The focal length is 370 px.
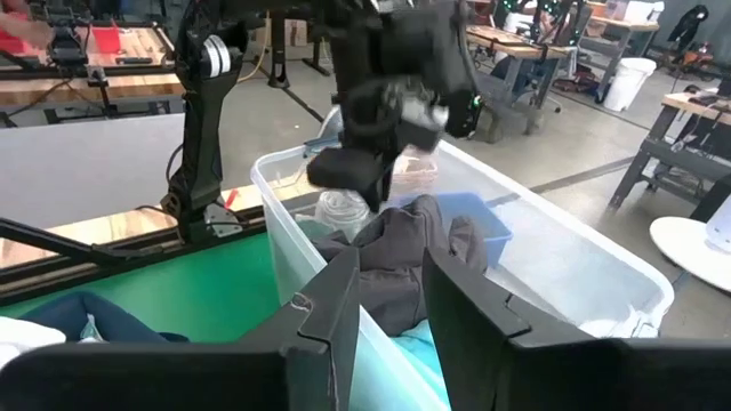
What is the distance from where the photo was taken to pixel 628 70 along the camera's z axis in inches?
181.29

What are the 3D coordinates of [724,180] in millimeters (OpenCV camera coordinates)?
(2006, -130, 2038)

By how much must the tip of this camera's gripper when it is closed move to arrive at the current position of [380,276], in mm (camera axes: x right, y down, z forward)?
(11, 71, 350)

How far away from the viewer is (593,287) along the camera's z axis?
45.9 cm

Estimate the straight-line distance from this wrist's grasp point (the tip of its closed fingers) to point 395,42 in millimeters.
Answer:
270

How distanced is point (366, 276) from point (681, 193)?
321.1 centimetres

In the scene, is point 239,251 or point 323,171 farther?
point 239,251

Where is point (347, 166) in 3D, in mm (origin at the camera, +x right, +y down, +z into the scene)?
(-16, -38, 370)

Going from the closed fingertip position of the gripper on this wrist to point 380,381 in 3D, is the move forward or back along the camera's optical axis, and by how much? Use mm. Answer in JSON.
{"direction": "forward", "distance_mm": 205}

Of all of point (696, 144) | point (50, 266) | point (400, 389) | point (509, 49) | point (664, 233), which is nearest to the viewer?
point (400, 389)

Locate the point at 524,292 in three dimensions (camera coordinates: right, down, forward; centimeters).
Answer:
(23.3, 12.8, 53.4)

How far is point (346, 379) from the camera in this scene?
0.266 ft

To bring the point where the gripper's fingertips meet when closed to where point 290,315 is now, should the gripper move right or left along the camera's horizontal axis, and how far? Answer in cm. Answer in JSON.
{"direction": "left", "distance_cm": 2.3}

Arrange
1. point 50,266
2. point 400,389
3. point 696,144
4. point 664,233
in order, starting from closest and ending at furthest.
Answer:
point 400,389, point 50,266, point 664,233, point 696,144

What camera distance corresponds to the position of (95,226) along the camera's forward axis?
0.760 meters

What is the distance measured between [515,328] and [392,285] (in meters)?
0.386

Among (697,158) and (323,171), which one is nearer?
(323,171)

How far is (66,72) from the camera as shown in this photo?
4.548 ft

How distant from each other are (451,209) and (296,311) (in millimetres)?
582

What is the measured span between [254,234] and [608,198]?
10.277 ft

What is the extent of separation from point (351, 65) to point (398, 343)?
1.014 feet

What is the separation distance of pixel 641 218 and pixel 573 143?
4.549 feet

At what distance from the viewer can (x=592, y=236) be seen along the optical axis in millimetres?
463

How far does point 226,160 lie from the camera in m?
2.741

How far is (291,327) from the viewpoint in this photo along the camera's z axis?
0.062 metres

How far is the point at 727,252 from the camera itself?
4.006 feet

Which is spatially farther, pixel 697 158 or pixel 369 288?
pixel 697 158
